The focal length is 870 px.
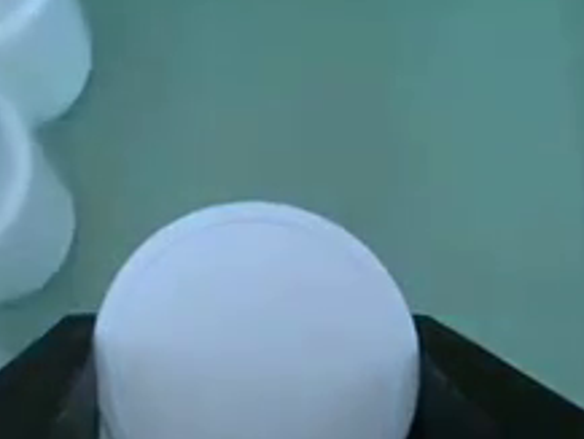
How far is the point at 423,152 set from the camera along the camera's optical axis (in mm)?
224

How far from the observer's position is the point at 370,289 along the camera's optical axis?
97mm

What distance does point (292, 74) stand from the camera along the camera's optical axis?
227mm

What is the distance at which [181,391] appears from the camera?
0.094 meters

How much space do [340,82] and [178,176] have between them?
48 mm

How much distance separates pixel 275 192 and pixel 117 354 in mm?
126

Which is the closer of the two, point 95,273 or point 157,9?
point 95,273

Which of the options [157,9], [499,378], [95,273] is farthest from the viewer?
[157,9]

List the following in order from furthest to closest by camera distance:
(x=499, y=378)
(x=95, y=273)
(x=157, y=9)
(x=157, y=9) > (x=95, y=273) > (x=499, y=378)

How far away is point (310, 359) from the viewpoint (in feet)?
0.313

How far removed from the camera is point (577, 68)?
0.233 meters

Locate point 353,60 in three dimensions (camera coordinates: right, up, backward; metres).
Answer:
(0.015, 0.041, -0.229)

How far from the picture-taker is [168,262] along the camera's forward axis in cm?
9.7

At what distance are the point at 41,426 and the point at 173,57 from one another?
0.542 feet

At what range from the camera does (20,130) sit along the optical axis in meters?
0.159

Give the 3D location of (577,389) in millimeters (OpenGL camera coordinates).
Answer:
(63, -38, -212)

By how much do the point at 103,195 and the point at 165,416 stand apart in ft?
0.420

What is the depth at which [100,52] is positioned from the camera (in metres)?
0.224

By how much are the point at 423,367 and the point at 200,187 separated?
0.131 meters

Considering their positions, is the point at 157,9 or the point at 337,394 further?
the point at 157,9

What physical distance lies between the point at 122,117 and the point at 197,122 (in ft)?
0.064

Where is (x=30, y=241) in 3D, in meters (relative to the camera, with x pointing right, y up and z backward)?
(-0.055, -0.005, -0.176)

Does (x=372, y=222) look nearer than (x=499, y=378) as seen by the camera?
No
